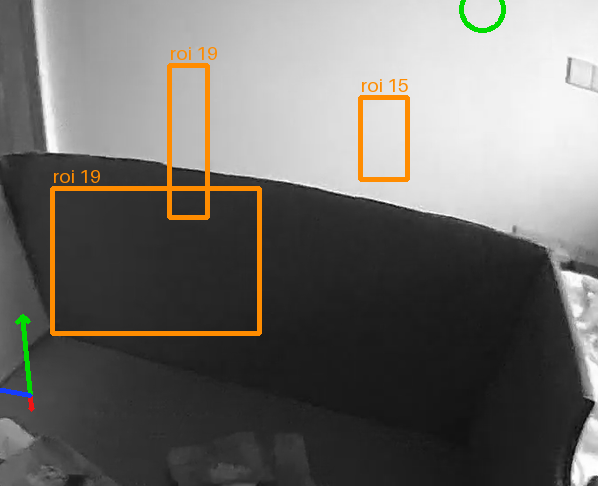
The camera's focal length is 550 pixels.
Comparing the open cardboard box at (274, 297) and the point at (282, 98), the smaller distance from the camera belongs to the open cardboard box at (274, 297).
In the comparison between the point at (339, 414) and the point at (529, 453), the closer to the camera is the point at (529, 453).
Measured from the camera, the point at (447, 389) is 264 mm away.
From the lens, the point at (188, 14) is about 1762 mm away.
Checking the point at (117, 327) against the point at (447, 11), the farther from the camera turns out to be the point at (447, 11).
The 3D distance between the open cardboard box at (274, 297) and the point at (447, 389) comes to 99 mm.
